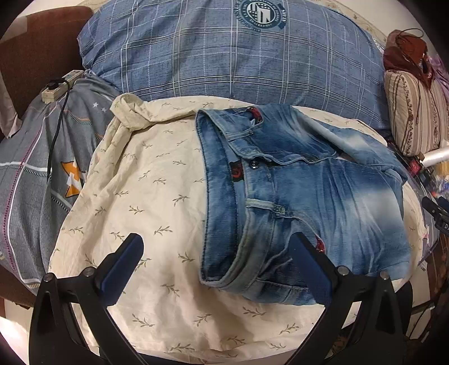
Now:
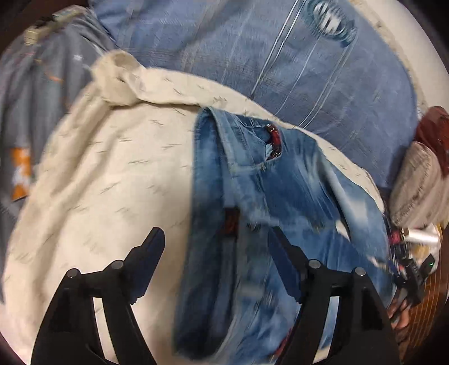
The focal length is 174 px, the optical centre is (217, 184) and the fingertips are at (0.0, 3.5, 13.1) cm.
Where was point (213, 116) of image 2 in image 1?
[205, 113]
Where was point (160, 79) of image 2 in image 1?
[161, 105]
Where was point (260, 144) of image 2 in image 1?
[244, 119]
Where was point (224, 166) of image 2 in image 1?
[223, 141]
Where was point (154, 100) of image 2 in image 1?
[161, 119]
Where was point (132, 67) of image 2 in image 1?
[138, 102]
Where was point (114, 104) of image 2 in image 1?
[133, 129]
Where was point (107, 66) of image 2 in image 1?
[121, 104]
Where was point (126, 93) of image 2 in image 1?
[140, 120]
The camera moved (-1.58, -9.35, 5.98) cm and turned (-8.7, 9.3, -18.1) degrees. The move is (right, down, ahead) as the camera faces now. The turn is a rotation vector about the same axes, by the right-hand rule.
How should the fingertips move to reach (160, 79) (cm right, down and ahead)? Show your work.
Match in image 1: (161, 105)
Lens distortion: significant, but it mostly cancels in the depth
Corrected for the turn = (161, 105) rotated by (8.7, -9.3, 18.1) degrees = (158, 44)
Parallax in y = 44 - 79 = -35 px
Pixels from centre = 44 - 184 = -140 px
Depth = (focal length · move down - pixels from centre · move ahead) / parallax = (174 · (-9.35) - (-140) · 5.98) / (-35) = (-1626.9 - (-837.2)) / (-35) = -789.7 / (-35) = 22.6 cm
Right of the camera ≈ -8.9 cm
Down from the camera ≈ -16.5 cm
From the fingertips = (right, down, depth) - fingertips = (-8.9, -16.5, 22.6) - (0.0, 3.5, 13.1) = (-8.9, -20.0, 9.5) cm
Between the fingers? no
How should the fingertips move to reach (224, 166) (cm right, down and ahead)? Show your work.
Match in image 1: (223, 141)
Lens distortion: small
Corrected for the turn = (223, 141) rotated by (8.7, -9.3, 18.1) degrees = (213, 112)
Parallax in y = 112 - 166 = -54 px
Pixels from centre = 112 - 184 = -72 px
Depth = (focal length · move down - pixels from centre · move ahead) / parallax = (174 · (-9.35) - (-72) · 5.98) / (-54) = (-1626.9 - (-430.56)) / (-54) = -1196.34 / (-54) = 22.2 cm
Right of the camera = (x - centre x) · depth / focal length = (224 - 217) · 22.2 / 174 = 0.9 cm
Down from the camera = (y - centre y) · depth / focal length = (166 - 184) · 22.2 / 174 = -2.3 cm
From the fingertips = (right, down, depth) - fingertips = (0.9, -2.3, 22.2) - (0.0, 3.5, 13.1) = (0.9, -5.8, 9.1) cm
Between the fingers? no
